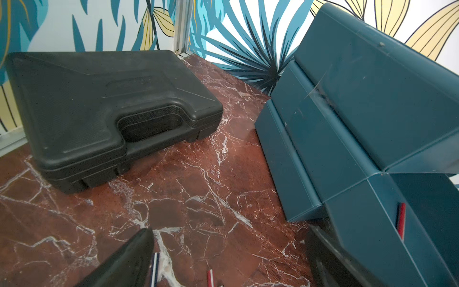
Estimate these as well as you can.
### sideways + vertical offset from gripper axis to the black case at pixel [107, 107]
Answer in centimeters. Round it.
Move 15 cm to the left and 4 cm up.

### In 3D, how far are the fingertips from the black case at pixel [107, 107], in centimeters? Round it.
About 20 cm straight-line.

